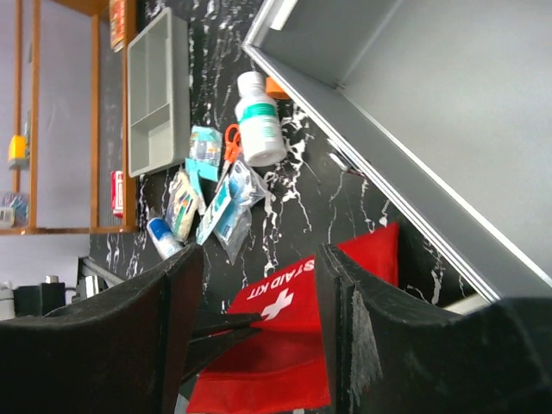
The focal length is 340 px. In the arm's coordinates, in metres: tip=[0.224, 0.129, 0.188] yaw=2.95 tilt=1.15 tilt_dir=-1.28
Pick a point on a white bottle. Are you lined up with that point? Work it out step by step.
White bottle: at (263, 146)
Where the gripper would land, going straight down: (402, 241)
Offset right in the image ≈ -0.134 m
Offset up in the image ≈ 0.093 m
Image right, in the arm's axes = (cos(yaw), sin(yaw)) = (cos(2.95), sin(2.95)) = (-0.982, 0.190)
Image up, in the arm's axes = (-sin(yaw), cos(yaw)) = (-0.190, -0.982)
Move = offset right × image right + offset up × image up = -0.134 × (-0.982, 0.190) + 0.093 × (-0.190, -0.982) = (0.114, -0.117) m
Goal = tip + move = (0.224, 0.129) + (0.114, -0.117) = (0.338, 0.012) m
Distance to move = √(0.114² + (-0.117)²) = 0.163 m
Lined up (within 0.02 m)? 0.163 ≥ 0.02, so no
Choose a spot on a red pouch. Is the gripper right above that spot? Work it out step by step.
Red pouch: at (272, 373)
Where the gripper would land, going straight down: (402, 241)
Offset right in the image ≈ -0.068 m
Offset up in the image ≈ -0.096 m
Image right, in the arm's axes = (cos(yaw), sin(yaw)) = (cos(2.95), sin(2.95)) = (-0.982, 0.190)
Image up, in the arm's axes = (-sin(yaw), cos(yaw)) = (-0.190, -0.982)
Move = offset right × image right + offset up × image up = -0.068 × (-0.982, 0.190) + (-0.096) × (-0.190, -0.982) = (0.085, 0.081) m
Goal = tip + move = (0.224, 0.129) + (0.085, 0.081) = (0.309, 0.210) m
Distance to move = √(0.085² + 0.081²) = 0.117 m
Lined up (within 0.02 m)? 0.117 ≥ 0.02, so no
